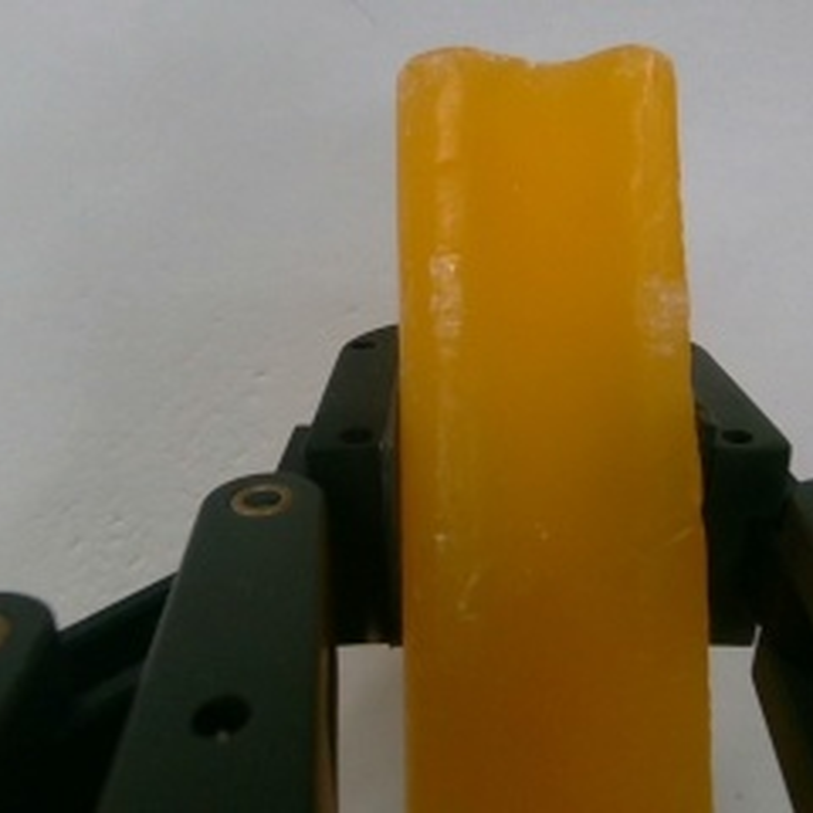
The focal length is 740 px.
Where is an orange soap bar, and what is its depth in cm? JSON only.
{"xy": [553, 550], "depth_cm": 7.8}
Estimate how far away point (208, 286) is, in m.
0.160
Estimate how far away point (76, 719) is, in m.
0.063
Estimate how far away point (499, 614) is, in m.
0.077
